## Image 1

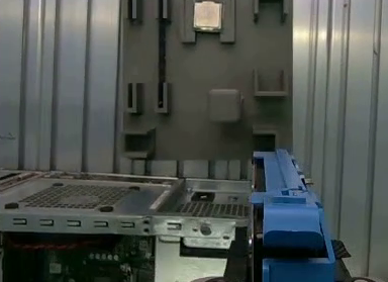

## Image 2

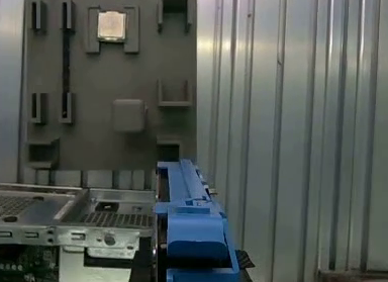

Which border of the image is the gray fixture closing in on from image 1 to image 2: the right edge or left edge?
left edge

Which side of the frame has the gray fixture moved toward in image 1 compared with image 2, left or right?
right

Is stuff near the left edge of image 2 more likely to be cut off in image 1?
no

